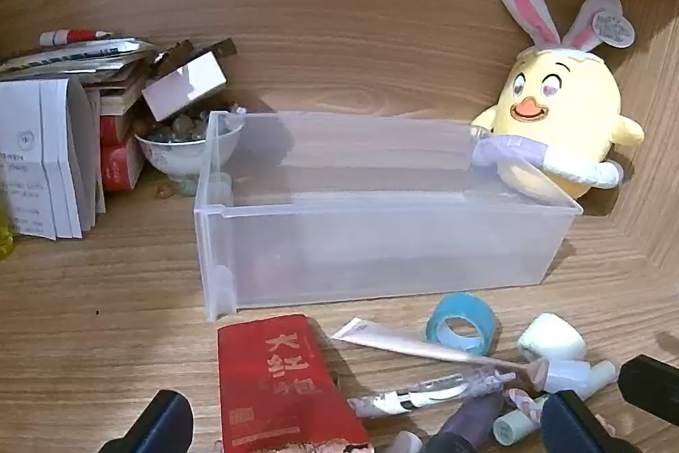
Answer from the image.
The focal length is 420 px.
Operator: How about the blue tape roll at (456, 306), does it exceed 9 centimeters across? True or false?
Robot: False.
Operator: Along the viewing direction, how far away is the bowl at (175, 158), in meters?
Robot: About 0.331 meters.
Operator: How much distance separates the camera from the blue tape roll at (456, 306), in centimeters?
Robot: About 23.7 centimeters.
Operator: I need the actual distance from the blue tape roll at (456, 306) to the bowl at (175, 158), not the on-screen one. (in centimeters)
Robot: About 26.7 centimeters.
